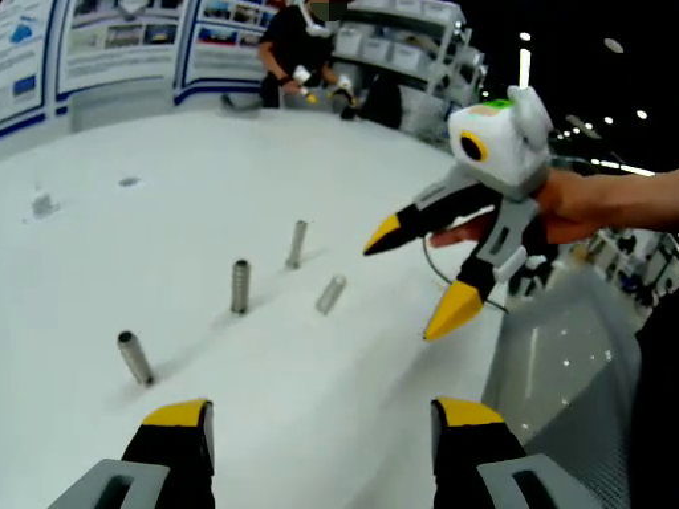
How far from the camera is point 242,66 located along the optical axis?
2.00 meters

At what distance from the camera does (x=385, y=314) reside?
0.30 m

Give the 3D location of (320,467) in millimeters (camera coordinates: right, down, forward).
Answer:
(-11, 150, 157)

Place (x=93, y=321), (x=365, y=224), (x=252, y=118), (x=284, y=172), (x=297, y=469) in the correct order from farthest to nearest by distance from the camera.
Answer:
1. (x=252, y=118)
2. (x=284, y=172)
3. (x=365, y=224)
4. (x=93, y=321)
5. (x=297, y=469)

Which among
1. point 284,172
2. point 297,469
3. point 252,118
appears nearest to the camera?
point 297,469

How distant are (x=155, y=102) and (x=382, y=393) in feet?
3.78

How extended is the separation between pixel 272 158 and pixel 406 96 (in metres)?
2.06

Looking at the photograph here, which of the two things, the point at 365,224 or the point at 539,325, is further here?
the point at 365,224

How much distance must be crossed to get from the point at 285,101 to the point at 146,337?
1.46m

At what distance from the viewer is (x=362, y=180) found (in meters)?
0.64

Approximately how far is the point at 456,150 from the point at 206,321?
26.2 cm

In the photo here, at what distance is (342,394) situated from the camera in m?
0.21

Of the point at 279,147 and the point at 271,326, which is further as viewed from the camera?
the point at 279,147

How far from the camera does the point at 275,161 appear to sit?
60.4 cm

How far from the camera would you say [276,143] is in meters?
0.73

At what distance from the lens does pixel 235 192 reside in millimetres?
433

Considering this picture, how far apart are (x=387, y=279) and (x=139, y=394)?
0.30 metres

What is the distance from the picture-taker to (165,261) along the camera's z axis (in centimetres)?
27.0

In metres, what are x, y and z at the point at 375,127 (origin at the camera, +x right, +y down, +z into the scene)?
(0.224, -0.749, 1.544)

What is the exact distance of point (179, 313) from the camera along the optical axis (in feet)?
0.74

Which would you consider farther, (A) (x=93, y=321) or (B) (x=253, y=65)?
(B) (x=253, y=65)

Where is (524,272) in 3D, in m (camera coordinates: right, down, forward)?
(0.692, 0.055, 0.888)

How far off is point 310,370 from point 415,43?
162.18 inches
